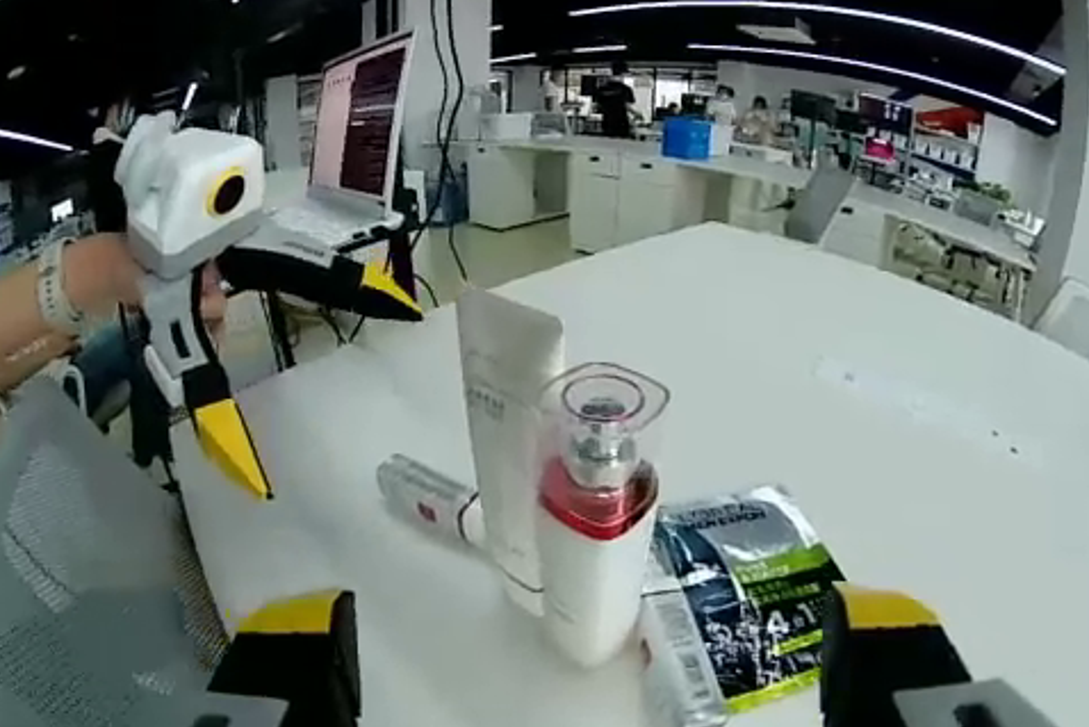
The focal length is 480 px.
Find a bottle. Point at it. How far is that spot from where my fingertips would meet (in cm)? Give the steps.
Where the fingertips would meet: pixel (629, 575), depth ≈ 12.8 cm
Bottle: pixel (598, 477), depth ≈ 16.1 cm
Forward = object depth − fingertip depth = 16.1 − 12.8 = 3.3 cm
Right of the fingertips ≈ -0.8 cm
Down from the fingertips ≈ -2.2 cm
Straight-line distance = √(forward² + right² + down²) = √(3.3² + (-0.8)² + (-2.2)²) = 4.0 cm
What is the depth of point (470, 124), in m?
3.455
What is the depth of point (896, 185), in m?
4.037
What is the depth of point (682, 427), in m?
0.413
